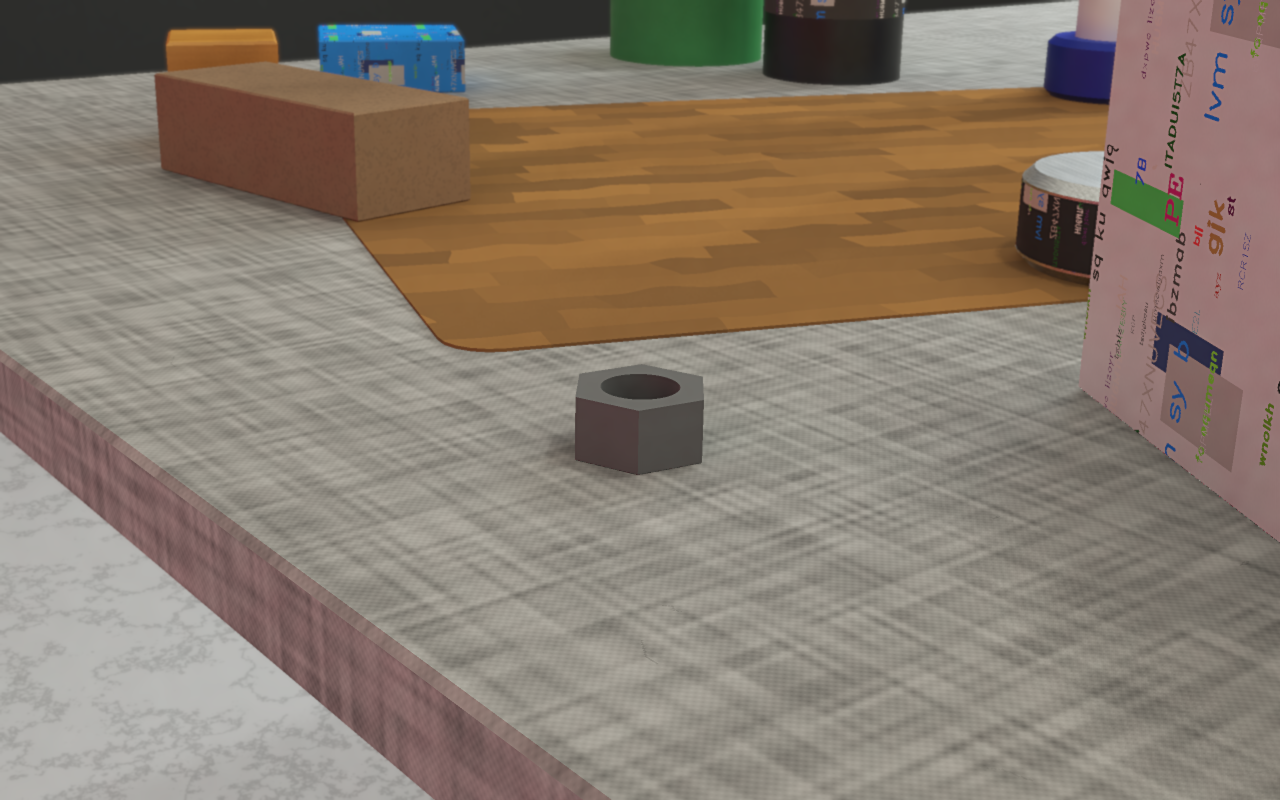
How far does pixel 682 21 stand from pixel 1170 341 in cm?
71.1

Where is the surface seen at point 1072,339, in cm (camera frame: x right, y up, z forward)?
(13.7, 1.9, 52.8)

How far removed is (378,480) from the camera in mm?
406

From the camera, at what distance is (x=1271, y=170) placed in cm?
37.6

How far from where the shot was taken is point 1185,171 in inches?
16.32

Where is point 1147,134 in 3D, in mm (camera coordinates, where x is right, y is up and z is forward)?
(132, 69, 433)

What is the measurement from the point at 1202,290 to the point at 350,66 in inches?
25.68

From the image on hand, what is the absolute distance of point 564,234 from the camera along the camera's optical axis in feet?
2.11

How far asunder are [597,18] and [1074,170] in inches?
148.08

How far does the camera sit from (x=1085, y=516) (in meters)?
0.39

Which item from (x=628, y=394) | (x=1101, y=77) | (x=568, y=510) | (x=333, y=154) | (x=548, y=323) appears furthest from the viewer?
(x=1101, y=77)

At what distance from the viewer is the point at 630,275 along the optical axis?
0.59m

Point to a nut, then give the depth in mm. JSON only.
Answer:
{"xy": [639, 423], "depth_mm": 407}

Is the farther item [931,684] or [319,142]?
[319,142]

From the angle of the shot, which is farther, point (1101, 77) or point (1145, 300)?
point (1101, 77)

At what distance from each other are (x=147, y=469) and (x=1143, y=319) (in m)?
0.26

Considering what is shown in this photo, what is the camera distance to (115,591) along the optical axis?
6.933ft

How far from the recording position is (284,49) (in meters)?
3.89
